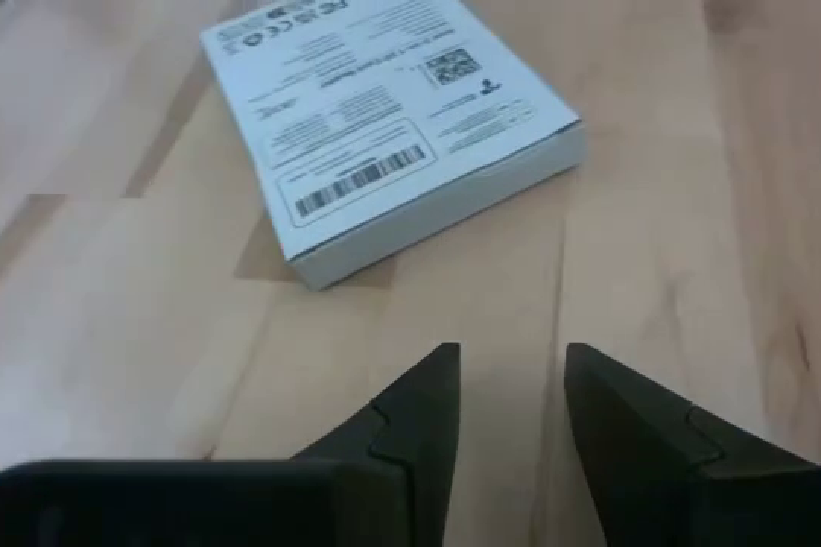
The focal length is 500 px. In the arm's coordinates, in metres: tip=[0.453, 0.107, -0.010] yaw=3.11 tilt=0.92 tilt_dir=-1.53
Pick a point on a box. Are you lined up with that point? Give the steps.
Box: pixel (385, 129)
Where the gripper would land if lowered straight down: (516, 364)
Error right in the image ≈ -0.032 m
Error up in the image ≈ 0.061 m
Image right, in the arm's axes = (cos(yaw), sin(yaw)) = (cos(3.11), sin(3.11)) = (-1.000, 0.032)
Image up, in the arm's axes = (-sin(yaw), cos(yaw)) = (-0.032, -1.000)
Move = error right × image right + error up × image up = -0.032 × (-1.000, 0.032) + 0.061 × (-0.032, -1.000) = (0.030, -0.062) m
New position = tip + move = (0.453, 0.107) + (0.030, -0.062) = (0.483, 0.045) m
Length of the move = √(0.030² + (-0.062)²) = 0.069 m
Lined up (within 0.02 m)? 0.069 ≥ 0.02, so no
